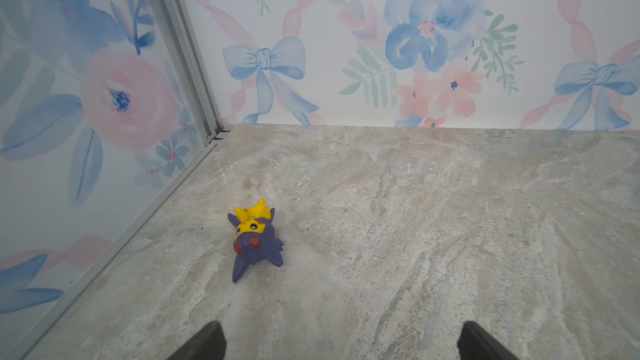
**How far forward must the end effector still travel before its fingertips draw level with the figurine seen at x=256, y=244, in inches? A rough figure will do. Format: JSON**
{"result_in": 4}

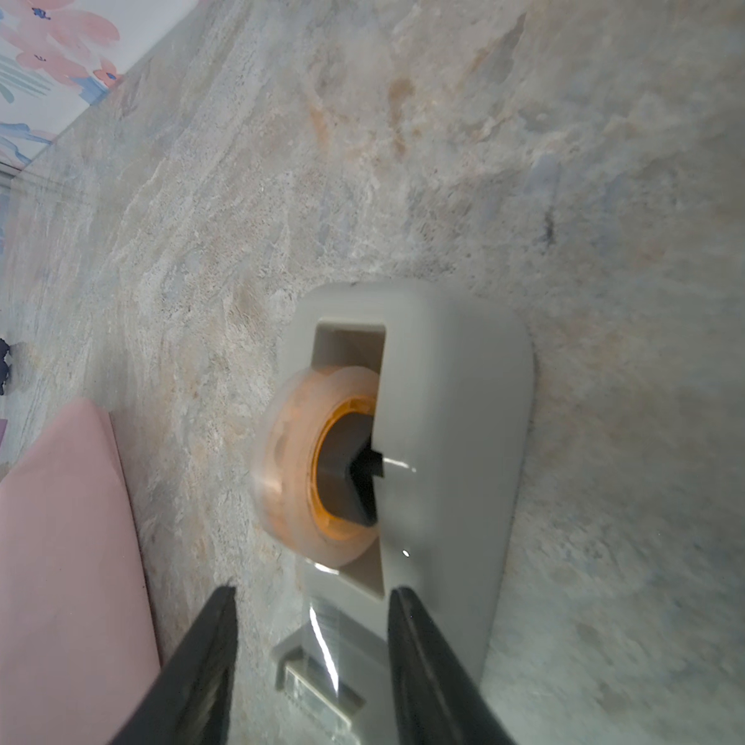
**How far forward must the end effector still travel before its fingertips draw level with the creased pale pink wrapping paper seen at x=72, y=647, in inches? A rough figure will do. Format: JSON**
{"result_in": 3}

